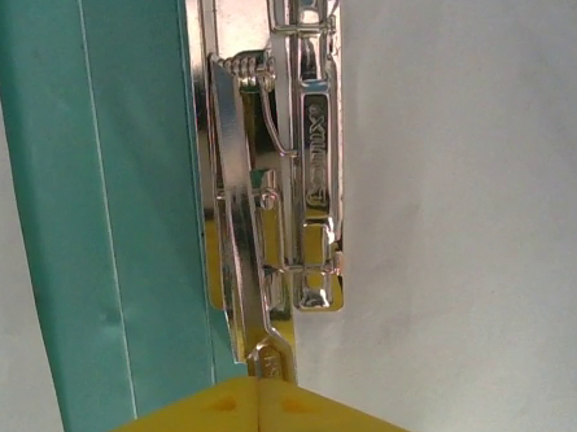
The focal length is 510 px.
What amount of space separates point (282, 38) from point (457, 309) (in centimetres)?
7.0

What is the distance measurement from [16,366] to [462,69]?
120 millimetres

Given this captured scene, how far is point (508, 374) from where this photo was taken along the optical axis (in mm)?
120

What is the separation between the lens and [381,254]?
4.45 inches

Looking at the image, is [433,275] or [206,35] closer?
[206,35]

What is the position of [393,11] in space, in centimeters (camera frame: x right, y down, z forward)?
(2.1, -4.1, 10.3)

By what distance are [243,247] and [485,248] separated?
0.055 m

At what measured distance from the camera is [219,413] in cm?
7.6

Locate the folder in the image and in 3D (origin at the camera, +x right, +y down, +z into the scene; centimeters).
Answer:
[78,170], at (-4.5, -1.0, 10.7)

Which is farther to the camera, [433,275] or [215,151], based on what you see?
[433,275]

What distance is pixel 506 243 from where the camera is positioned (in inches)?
4.47

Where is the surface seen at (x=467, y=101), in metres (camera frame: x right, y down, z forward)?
(0.037, -0.023, 0.107)

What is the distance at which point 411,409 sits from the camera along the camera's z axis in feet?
0.397

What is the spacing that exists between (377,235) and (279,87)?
0.128 feet

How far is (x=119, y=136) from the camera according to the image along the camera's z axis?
0.349 feet

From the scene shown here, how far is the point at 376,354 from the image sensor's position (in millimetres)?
118

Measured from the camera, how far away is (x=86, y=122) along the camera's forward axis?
4.14 inches
